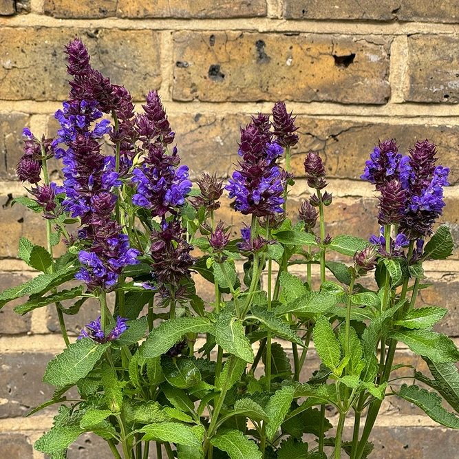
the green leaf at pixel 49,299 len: 2.0 inches.
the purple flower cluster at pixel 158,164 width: 1.4 inches.
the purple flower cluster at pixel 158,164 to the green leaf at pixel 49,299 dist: 5.3 inches.
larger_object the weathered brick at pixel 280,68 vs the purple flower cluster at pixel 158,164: The weathered brick.
